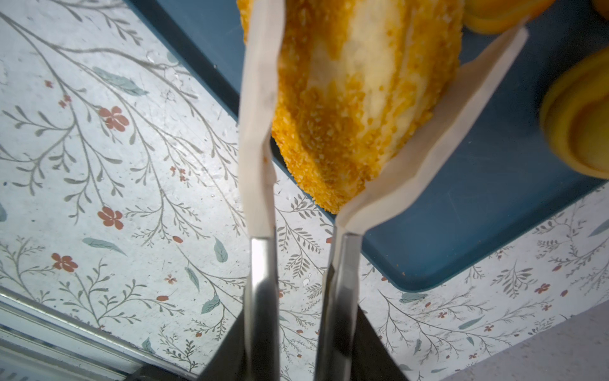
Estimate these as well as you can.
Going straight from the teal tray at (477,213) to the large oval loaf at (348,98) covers 18.6 cm.
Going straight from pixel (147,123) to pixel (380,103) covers 14.1 cm.
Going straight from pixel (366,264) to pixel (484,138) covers 13.8 cm.
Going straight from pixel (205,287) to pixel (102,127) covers 14.7 cm.
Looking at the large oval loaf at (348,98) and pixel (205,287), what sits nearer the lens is the large oval loaf at (348,98).
